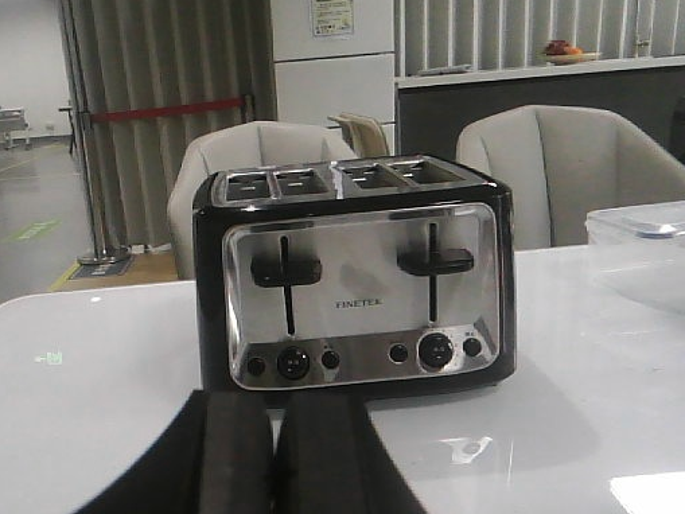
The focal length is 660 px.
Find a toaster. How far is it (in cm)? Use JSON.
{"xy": [359, 273], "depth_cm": 51.4}
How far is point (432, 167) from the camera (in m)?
0.636
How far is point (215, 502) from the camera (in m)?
0.086
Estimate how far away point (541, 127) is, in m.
1.384
